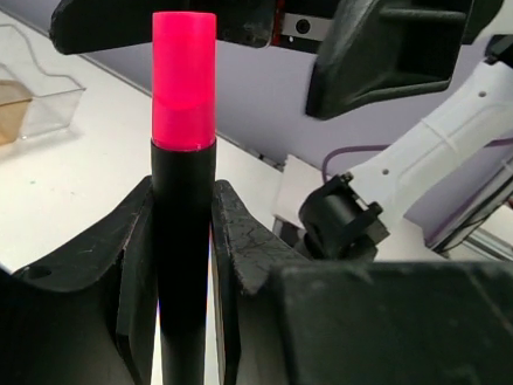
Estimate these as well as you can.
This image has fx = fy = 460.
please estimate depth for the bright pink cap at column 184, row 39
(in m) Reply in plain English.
From the viewpoint of this photo, the bright pink cap at column 184, row 39 is 0.106 m away.
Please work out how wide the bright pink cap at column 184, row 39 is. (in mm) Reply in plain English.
The span of the bright pink cap at column 184, row 39 from edge to edge is 15 mm.
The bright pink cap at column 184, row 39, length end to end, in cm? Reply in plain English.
Lengthwise, the bright pink cap at column 184, row 39 comes in at around 3.3 cm.
